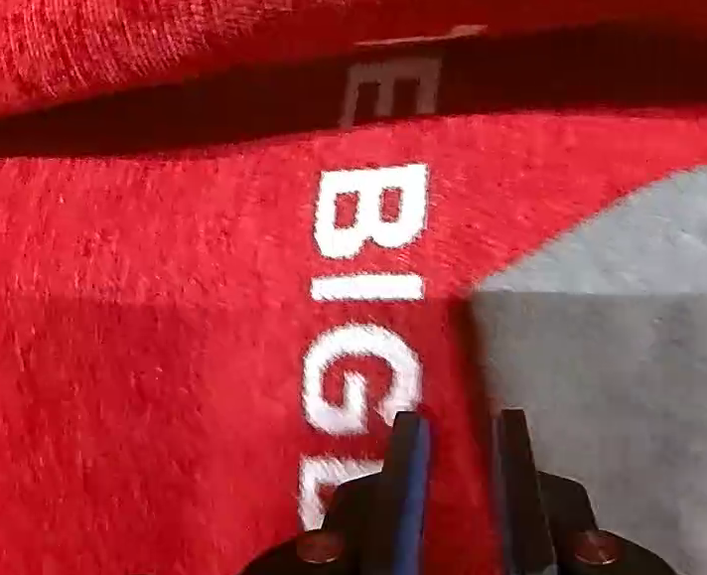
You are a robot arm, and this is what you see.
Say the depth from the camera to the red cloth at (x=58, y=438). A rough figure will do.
155 mm

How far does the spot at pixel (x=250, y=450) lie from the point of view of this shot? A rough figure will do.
152 mm

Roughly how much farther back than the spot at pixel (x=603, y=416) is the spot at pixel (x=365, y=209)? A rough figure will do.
37 mm

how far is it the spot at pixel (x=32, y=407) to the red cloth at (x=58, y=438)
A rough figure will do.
12 mm

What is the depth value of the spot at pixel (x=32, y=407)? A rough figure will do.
157 mm

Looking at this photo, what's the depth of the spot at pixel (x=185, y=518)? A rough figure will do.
149 mm

